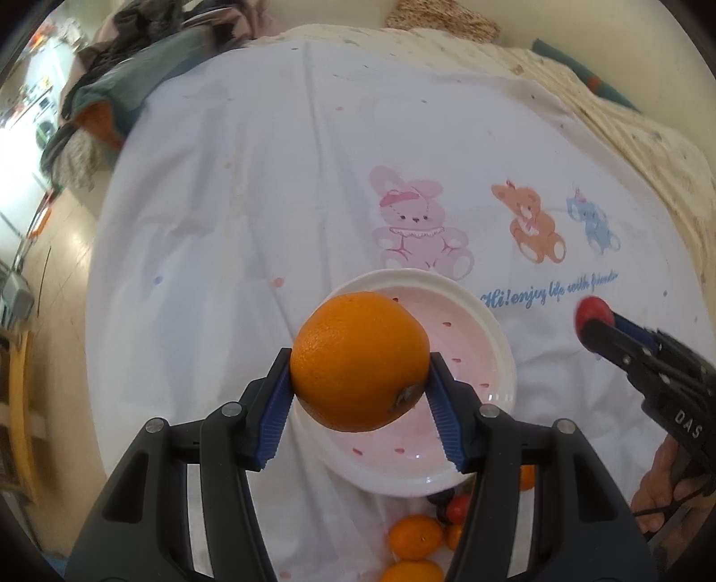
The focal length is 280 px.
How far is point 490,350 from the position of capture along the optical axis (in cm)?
23.9

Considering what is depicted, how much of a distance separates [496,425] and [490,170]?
0.394 meters

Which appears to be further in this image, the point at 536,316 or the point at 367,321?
the point at 536,316

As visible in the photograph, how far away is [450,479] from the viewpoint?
173 millimetres

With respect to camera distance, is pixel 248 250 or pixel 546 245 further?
pixel 546 245

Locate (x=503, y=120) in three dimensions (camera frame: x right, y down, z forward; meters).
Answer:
(0.297, -0.343, 0.436)

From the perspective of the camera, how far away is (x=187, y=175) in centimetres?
26.6

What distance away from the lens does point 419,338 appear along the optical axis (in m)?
0.101

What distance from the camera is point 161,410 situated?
172 millimetres

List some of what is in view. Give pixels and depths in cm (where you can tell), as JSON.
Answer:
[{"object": "tomato", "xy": [593, 312]}, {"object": "pink strawberry plate", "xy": [488, 349], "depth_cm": 24.0}]

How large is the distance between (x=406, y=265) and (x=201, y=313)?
0.209 m

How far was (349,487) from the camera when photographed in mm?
179

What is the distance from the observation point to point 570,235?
12.51 inches

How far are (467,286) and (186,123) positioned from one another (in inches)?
16.06

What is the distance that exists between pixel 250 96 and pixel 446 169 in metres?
0.349

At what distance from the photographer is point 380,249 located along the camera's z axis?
0.289 m

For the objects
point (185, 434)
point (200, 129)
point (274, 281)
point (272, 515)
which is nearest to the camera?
point (185, 434)

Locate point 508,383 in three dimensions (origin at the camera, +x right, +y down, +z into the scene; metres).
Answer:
(0.137, 0.089, 0.218)
